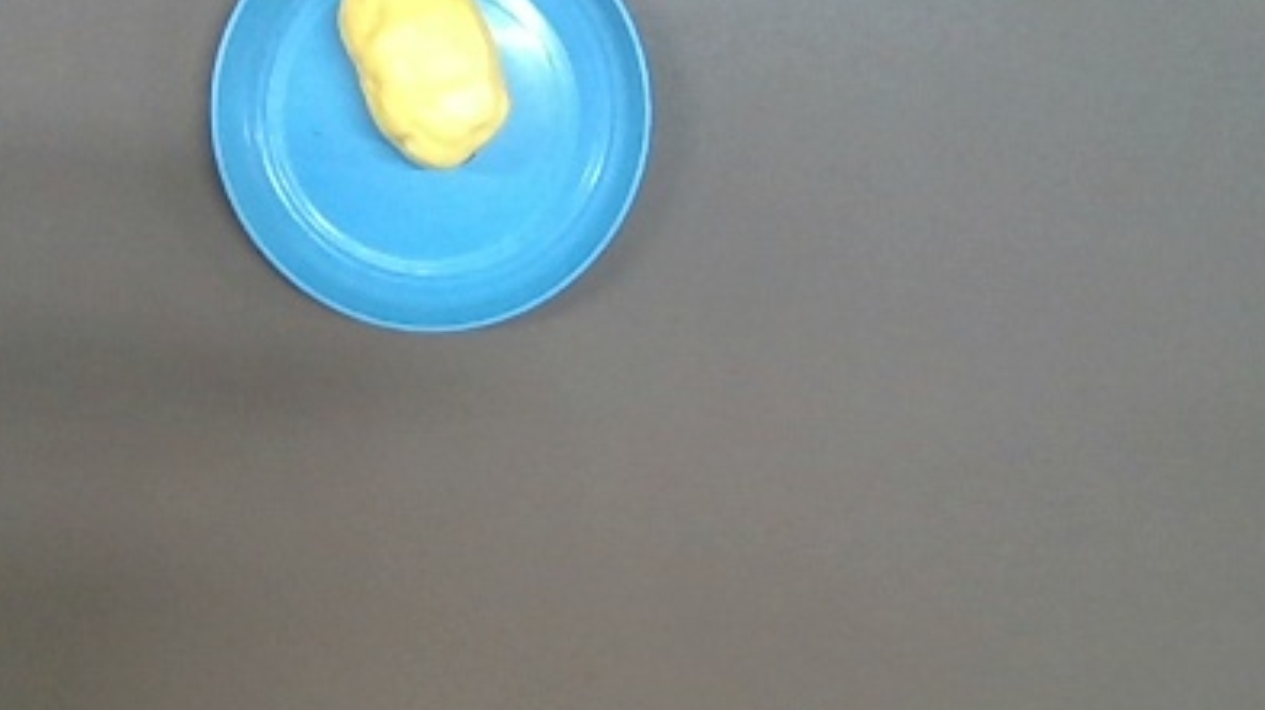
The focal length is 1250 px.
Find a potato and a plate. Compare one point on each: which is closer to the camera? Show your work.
Potato: at (425, 65), depth ≈ 52.1 cm
Plate: at (547, 210), depth ≈ 57.7 cm
Compare the depths: 52.1 < 57.7
Closer: potato
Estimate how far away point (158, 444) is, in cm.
61.3
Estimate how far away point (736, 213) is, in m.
0.588
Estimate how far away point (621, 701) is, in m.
0.643
